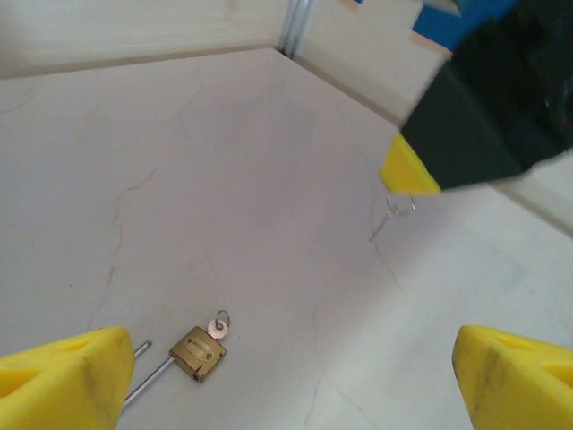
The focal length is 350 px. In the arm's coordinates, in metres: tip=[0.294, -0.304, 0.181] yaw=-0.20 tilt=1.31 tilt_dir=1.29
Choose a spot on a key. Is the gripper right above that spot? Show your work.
Key: pixel (217, 327)
Where the gripper would land: below the picture
Gap right in the picture ≈ -0.014 m
Gap up in the picture ≈ 0.093 m
Picture right, in the arm's axes = (cos(yaw), sin(yaw)) = (cos(-0.20), sin(-0.20)) = (0.980, -0.199)
Picture up, in the arm's axes = (-sin(yaw), cos(yaw)) = (0.199, 0.980)
Move = gap right * picture right + gap up * picture up = -0.014 * (0.980, -0.199) + 0.093 * (0.199, 0.980) = (0.005, 0.094) m
Target = tip + move = (0.294, -0.304) + (0.005, 0.094) = (0.299, -0.210) m
Length of the move = sqrt(0.005^2 + 0.094^2) = 0.094 m
Lined up (within 0.02 m)? 0.094 >= 0.02, so no
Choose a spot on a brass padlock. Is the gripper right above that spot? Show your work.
Brass padlock: pixel (198, 352)
Where the gripper would land: below the picture
Gap right in the picture ≈ -0.024 m
Gap up in the picture ≈ 0.070 m
Picture right, in the arm's axes = (cos(yaw), sin(yaw)) = (cos(-0.20), sin(-0.20)) = (0.980, -0.199)
Picture up, in the arm's axes = (-sin(yaw), cos(yaw)) = (0.199, 0.980)
Move = gap right * picture right + gap up * picture up = -0.024 * (0.980, -0.199) + 0.070 * (0.199, 0.980) = (-0.010, 0.073) m
Target = tip + move = (0.294, -0.304) + (-0.010, 0.073) = (0.284, -0.231) m
Length of the move = sqrt((-0.010)^2 + 0.073^2) = 0.074 m
Lined up (within 0.02 m)? 0.074 >= 0.02, so no
